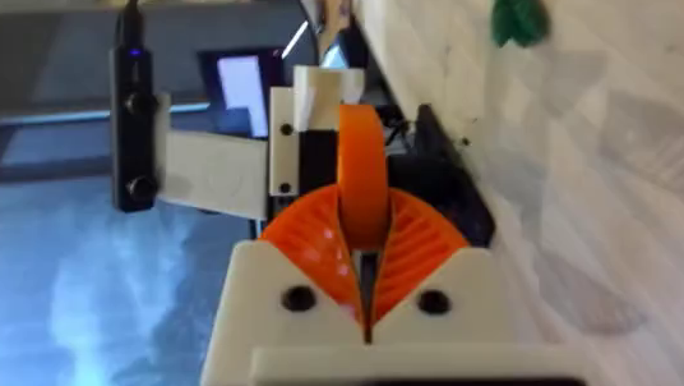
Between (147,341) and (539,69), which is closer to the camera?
(539,69)

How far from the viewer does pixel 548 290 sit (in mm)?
352

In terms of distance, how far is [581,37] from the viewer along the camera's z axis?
28.1 cm

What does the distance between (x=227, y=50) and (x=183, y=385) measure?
157.3 centimetres

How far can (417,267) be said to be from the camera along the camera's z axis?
6.04 inches

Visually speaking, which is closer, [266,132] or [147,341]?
[266,132]

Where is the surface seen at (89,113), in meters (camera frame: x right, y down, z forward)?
(-1.680, -0.535, 3.144)

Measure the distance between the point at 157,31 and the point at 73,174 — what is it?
3.528 feet

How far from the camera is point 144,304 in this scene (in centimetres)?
248.4

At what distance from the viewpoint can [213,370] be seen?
0.111 metres

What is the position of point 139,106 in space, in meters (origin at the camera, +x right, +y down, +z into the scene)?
(-0.148, -0.064, 0.345)

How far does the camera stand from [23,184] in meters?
2.839

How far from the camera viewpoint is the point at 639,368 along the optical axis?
0.882 feet

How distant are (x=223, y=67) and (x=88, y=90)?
1641 mm

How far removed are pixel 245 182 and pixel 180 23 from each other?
3.186 meters

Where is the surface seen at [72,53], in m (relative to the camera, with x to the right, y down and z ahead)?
(-1.754, -0.912, 3.051)

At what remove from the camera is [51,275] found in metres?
2.502

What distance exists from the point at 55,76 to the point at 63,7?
1.453 ft

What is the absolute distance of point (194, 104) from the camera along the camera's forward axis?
3.283m

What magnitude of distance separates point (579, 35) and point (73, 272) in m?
2.790

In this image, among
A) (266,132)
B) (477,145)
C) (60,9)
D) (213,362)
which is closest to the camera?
(213,362)

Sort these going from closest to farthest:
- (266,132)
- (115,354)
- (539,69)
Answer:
(539,69), (266,132), (115,354)

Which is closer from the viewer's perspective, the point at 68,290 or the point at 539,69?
the point at 539,69
